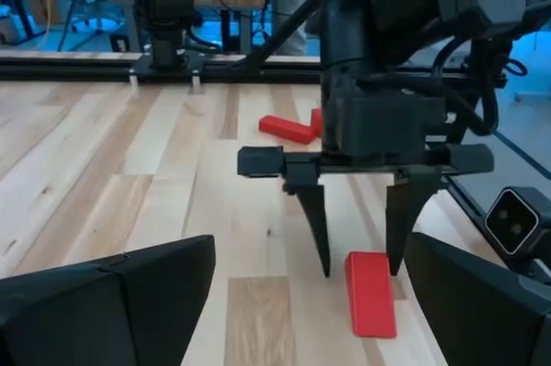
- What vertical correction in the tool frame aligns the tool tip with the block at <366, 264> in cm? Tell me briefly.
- Estimate: 8cm down.
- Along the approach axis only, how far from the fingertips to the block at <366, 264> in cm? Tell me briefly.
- The block at <366, 264>: 12cm.
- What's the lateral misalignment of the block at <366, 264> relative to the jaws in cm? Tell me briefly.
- 5cm to the right, roughly.
